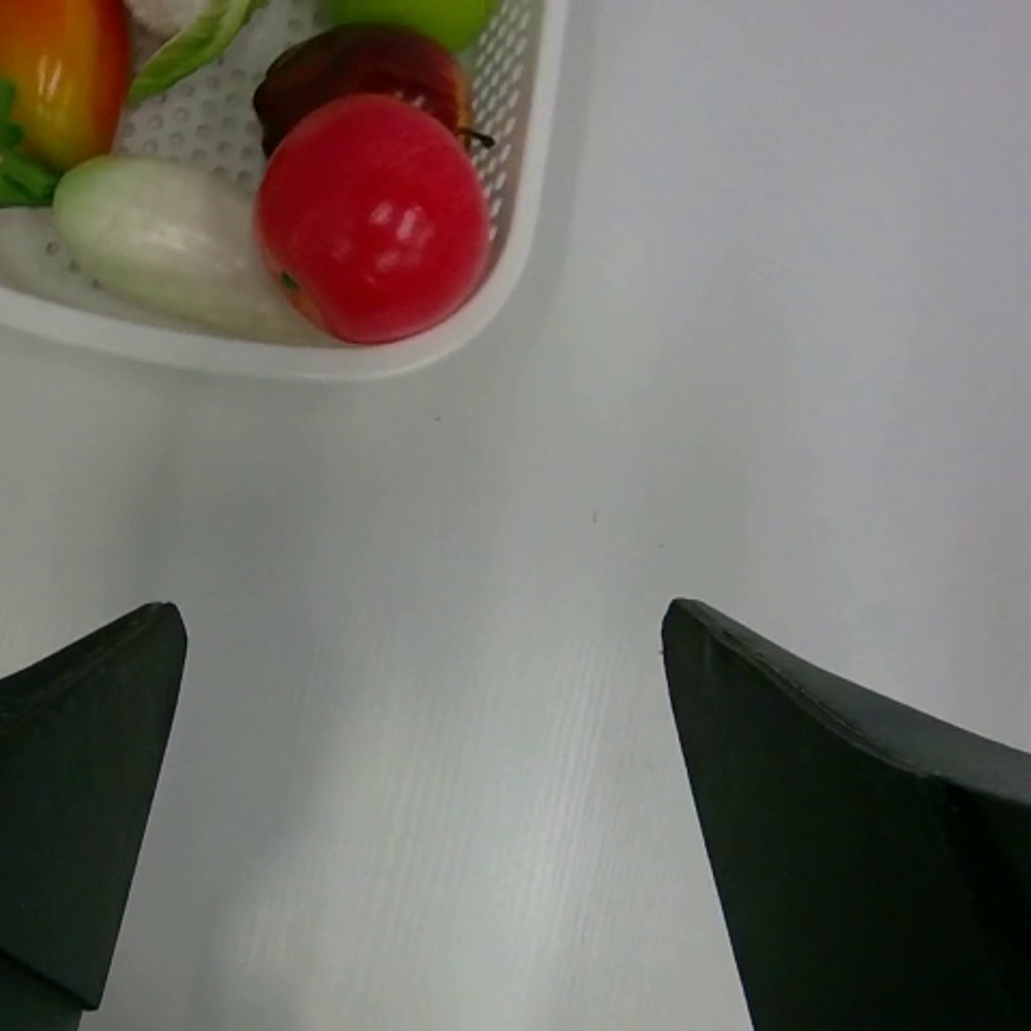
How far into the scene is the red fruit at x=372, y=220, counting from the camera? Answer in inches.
It's about 10.2 inches away.
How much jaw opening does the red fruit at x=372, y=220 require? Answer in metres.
roughly 0.074 metres
